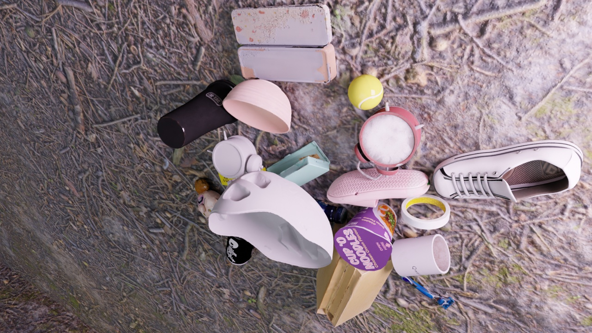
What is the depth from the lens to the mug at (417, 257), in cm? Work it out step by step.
Edge pixels: (391, 255), (450, 255)
Actual size parallel to the image plane: about 13.1 cm
Size in the image = 450 - 391 = 59 px
Focal length: about 420 px
Distance = focal length * actual size / size in the image = 420 * 13.1 / 59 = 93.3 cm
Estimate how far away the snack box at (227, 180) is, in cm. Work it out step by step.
Edge pixels: (218, 176), (266, 170)
Actual size parallel to the image plane: about 12.8 cm
Size in the image = sqrt((266 - 218)^2 + (176 - 170)^2) = 48 px
Distance = focal length * actual size / size in the image = 420 * 12.8 / 48 = 112.0 cm
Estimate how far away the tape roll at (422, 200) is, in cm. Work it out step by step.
Edge pixels: (401, 212), (450, 212)
Actual size parallel to the image plane: about 9.9 cm
Size in the image = 450 - 401 = 49 px
Distance = focal length * actual size / size in the image = 420 * 9.9 / 49 = 84.9 cm
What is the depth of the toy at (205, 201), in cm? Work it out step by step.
Edge pixels: (206, 181), (206, 220)
Actual size parallel to the image plane: about 11.4 cm
Size in the image = 220 - 181 = 39 px
Distance = focal length * actual size / size in the image = 420 * 11.4 / 39 = 122.8 cm
